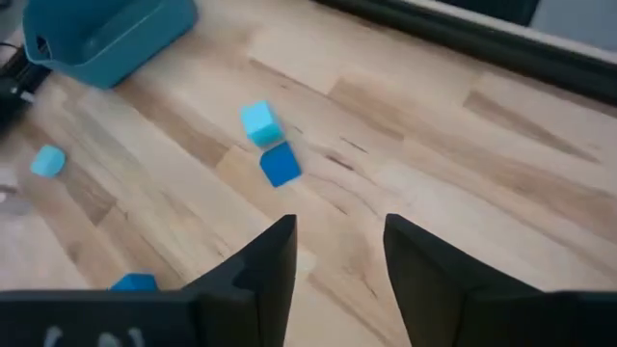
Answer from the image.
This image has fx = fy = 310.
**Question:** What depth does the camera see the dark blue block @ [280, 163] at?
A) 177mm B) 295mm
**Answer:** B

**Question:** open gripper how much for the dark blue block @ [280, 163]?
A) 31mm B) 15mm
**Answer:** A

